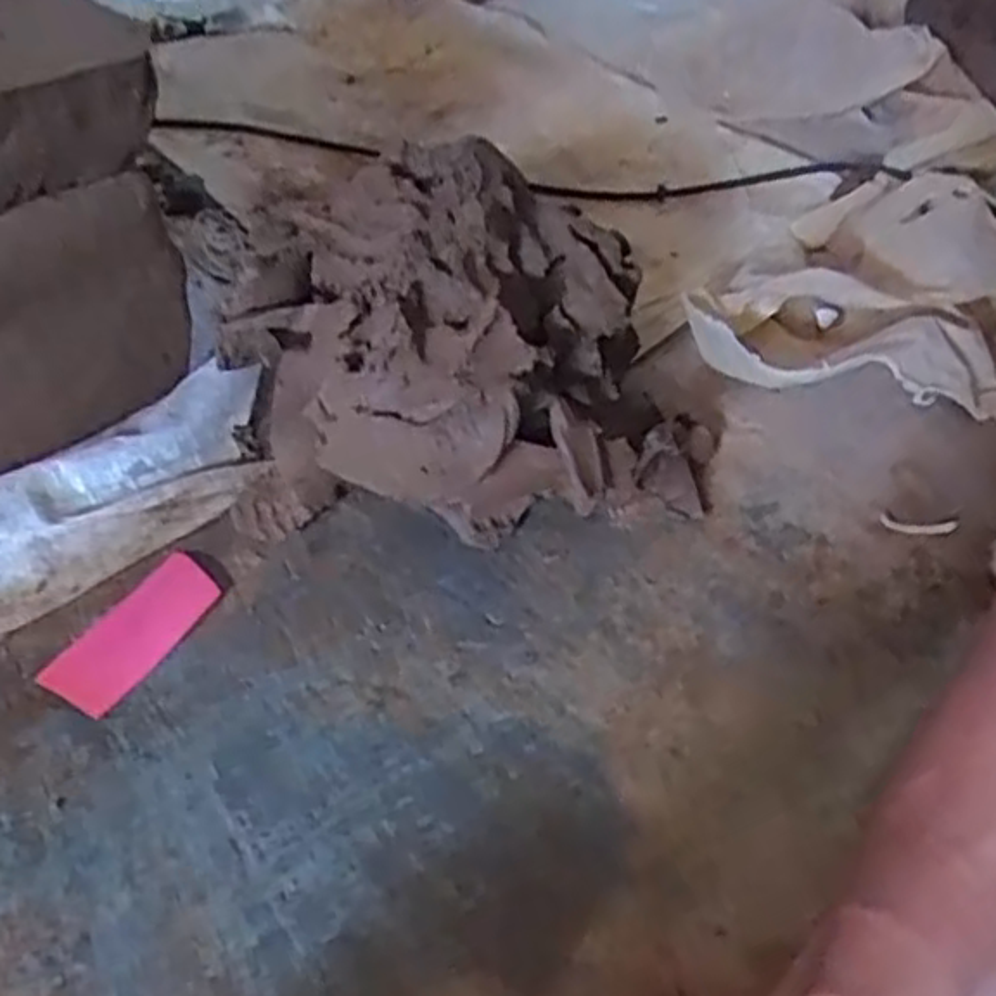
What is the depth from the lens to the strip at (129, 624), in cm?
59.5
